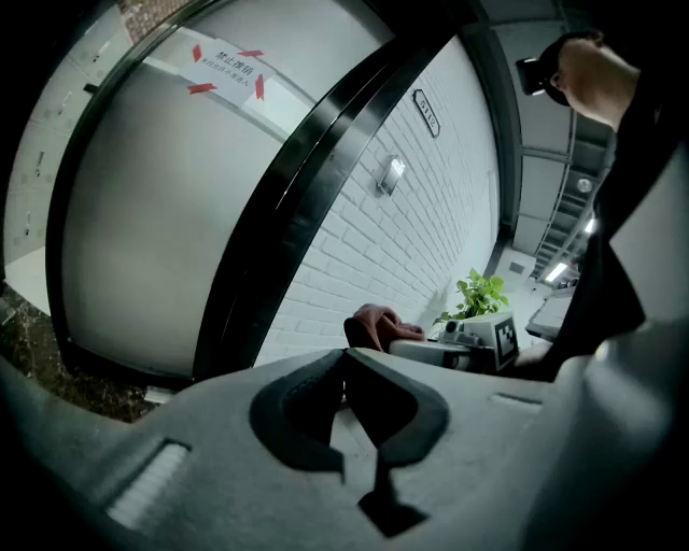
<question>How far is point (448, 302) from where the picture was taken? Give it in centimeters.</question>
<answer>169.1</answer>
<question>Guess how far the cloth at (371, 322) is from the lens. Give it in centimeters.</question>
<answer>17.3</answer>
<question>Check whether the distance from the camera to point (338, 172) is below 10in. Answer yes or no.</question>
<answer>No.</answer>
